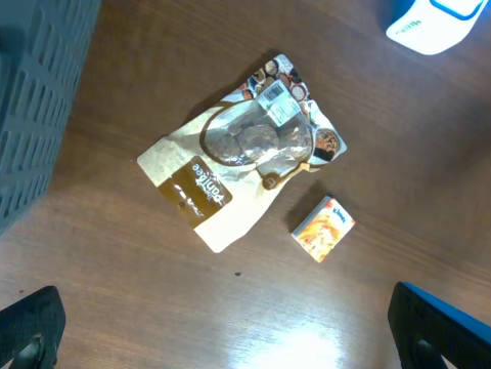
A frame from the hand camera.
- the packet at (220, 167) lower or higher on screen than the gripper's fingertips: Higher.
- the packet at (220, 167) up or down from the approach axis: Down.
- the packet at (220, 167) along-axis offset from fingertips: 31 cm.
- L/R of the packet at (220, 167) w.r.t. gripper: Left.
